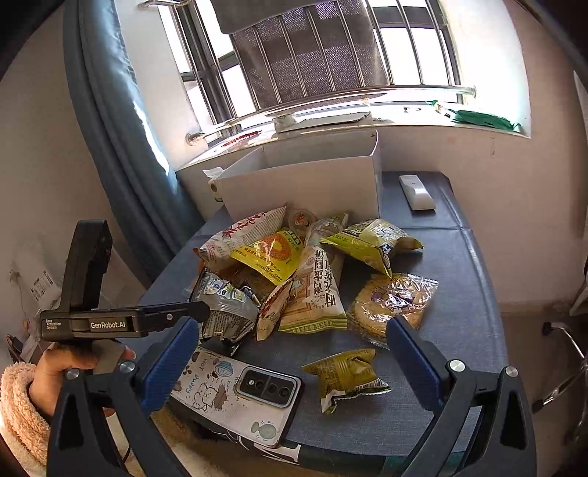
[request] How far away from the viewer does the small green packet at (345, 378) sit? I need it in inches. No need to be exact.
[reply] About 6 inches
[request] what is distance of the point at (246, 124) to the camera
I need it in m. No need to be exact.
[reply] About 1.11 metres
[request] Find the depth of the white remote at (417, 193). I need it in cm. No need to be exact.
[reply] About 35 centimetres
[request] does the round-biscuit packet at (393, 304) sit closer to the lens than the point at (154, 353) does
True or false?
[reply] False
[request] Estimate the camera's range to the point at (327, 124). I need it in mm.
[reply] About 576 millimetres
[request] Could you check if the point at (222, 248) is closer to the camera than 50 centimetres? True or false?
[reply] True
